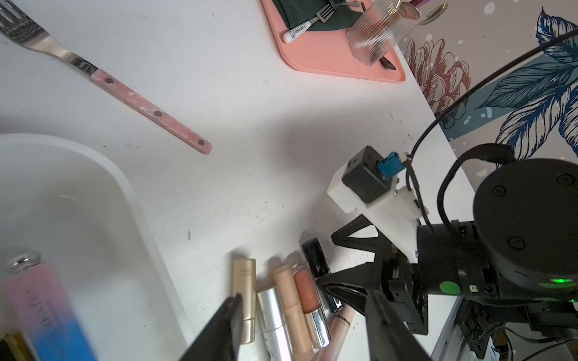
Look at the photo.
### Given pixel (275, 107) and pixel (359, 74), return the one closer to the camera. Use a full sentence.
Weighing pixel (275, 107) against pixel (359, 74) for camera distance, the nearer is pixel (275, 107).

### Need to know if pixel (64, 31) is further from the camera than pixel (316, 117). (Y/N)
N

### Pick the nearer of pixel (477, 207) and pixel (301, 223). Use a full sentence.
Comparing how far pixel (477, 207) and pixel (301, 223) are from the camera, the nearer is pixel (477, 207).

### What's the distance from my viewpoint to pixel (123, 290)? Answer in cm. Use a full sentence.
Seen from the camera, pixel (123, 290) lies at a depth of 20 centimeters.

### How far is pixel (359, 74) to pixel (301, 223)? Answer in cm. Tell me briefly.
Straight-line distance, pixel (359, 74) to pixel (301, 223): 34 centimeters.

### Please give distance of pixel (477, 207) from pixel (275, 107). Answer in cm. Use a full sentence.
The segment joining pixel (477, 207) and pixel (275, 107) has a length of 26 centimeters.

